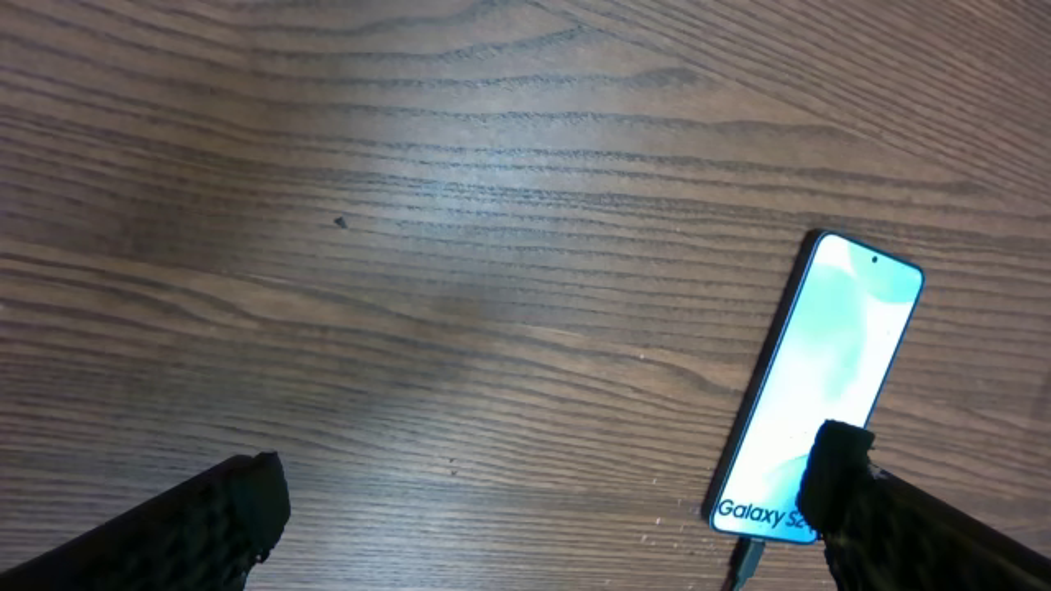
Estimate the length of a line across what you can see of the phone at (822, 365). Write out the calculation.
Real size ≈ 15.5 cm
Edges: (754, 536), (870, 246)
Size in pixels = √((870 - 754)² + (536 - 246)²) = 312 px
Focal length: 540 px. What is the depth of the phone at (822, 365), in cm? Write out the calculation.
Distance from the camera = focal length · real size / size in pixels = 540 · 15.5 / 312 = 26.8 cm
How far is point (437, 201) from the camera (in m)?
0.200
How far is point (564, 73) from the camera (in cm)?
20.4
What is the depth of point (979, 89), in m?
0.266
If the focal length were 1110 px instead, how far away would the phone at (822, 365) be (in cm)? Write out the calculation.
Distance from the camera = focal length · real size / size in pixels = 1110 · 15.5 / 312 = 55.1 cm
